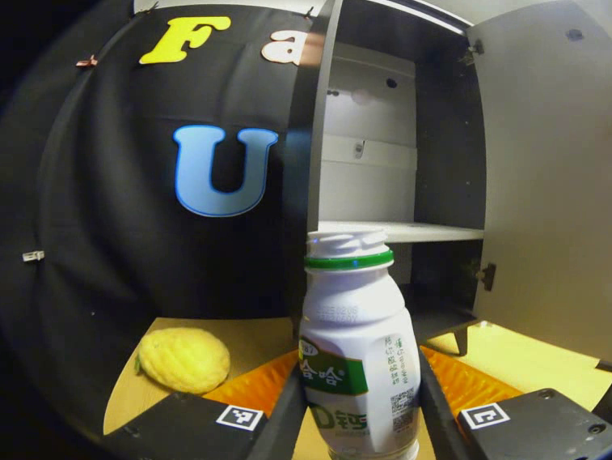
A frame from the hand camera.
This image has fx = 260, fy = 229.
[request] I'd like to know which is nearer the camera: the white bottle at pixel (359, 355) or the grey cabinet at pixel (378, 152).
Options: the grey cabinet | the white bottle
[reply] the white bottle
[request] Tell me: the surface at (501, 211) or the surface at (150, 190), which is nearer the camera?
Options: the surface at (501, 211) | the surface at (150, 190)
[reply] the surface at (501, 211)
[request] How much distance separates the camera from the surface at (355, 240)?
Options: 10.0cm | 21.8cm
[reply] 10.0cm
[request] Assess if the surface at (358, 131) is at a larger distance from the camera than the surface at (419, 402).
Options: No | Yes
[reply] Yes
